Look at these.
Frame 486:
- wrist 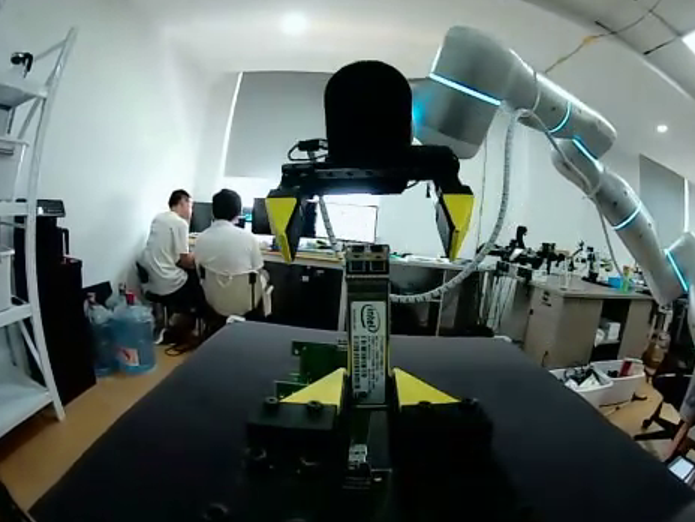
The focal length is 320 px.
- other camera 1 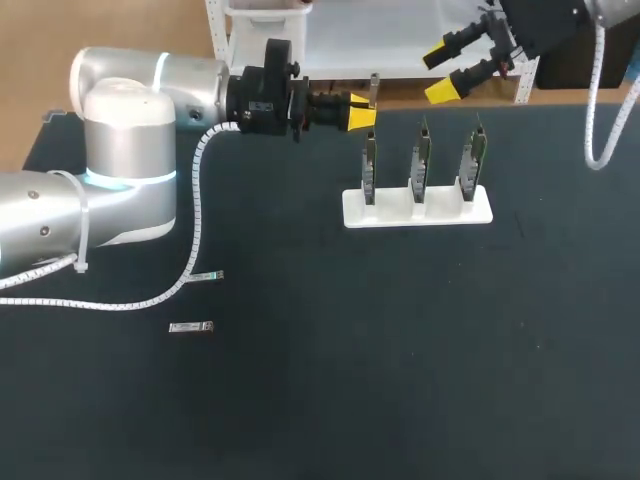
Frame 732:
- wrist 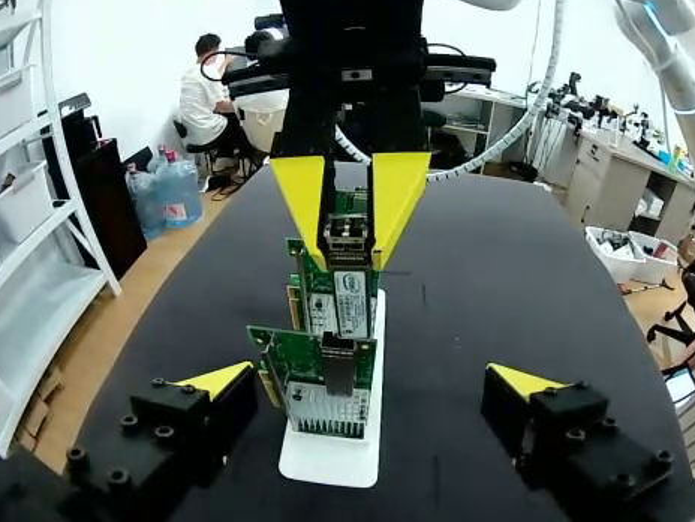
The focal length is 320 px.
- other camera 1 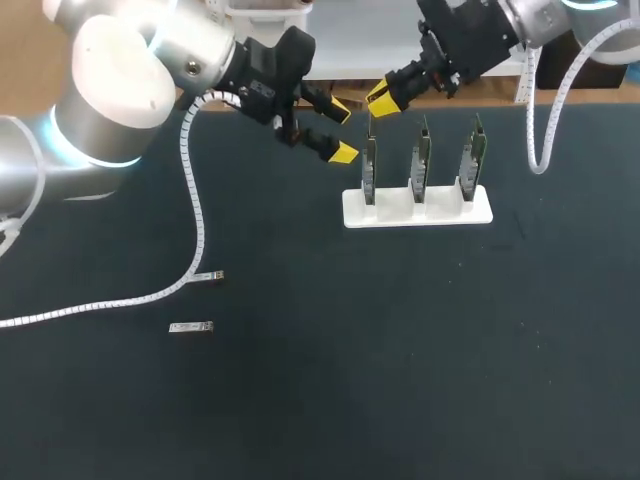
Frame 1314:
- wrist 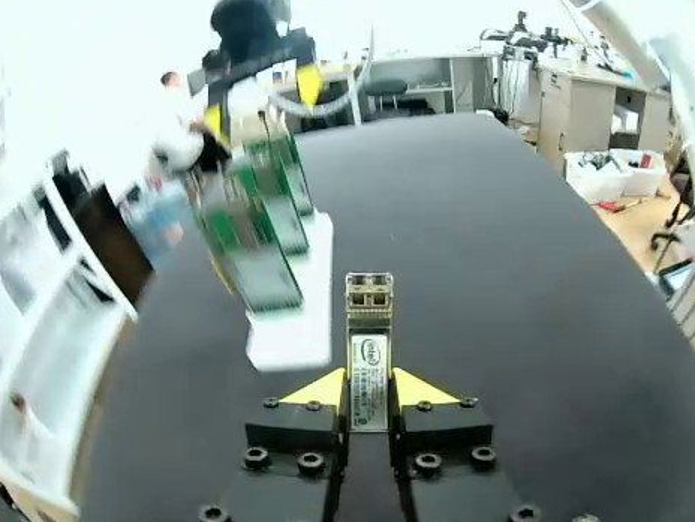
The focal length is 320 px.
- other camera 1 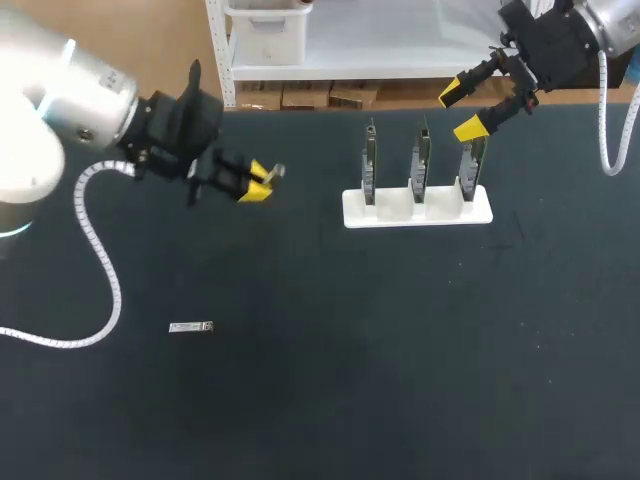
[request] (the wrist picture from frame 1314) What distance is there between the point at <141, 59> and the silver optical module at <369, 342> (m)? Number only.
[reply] 3.23
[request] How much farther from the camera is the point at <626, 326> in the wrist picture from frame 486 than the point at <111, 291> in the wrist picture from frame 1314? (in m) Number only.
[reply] 0.29
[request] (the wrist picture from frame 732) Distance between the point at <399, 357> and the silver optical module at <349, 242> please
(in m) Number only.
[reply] 0.22
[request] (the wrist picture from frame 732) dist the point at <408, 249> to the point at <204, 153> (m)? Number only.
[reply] 2.40
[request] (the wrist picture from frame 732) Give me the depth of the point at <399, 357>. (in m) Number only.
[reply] 0.31
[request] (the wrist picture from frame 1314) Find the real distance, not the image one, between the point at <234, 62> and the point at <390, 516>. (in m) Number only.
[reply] 0.45
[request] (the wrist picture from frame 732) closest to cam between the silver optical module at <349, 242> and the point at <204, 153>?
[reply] silver optical module at <349, 242>
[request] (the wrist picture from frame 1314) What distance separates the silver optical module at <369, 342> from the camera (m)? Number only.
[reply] 0.10
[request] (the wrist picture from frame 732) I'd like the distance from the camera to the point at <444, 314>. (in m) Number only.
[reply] 0.36
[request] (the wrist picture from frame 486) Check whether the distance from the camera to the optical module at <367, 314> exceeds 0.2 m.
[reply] No
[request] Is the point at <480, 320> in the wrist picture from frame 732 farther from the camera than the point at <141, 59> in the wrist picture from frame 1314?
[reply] No
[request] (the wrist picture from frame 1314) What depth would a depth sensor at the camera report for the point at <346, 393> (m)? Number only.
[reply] 0.10
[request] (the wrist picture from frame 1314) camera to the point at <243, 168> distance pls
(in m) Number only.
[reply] 0.28
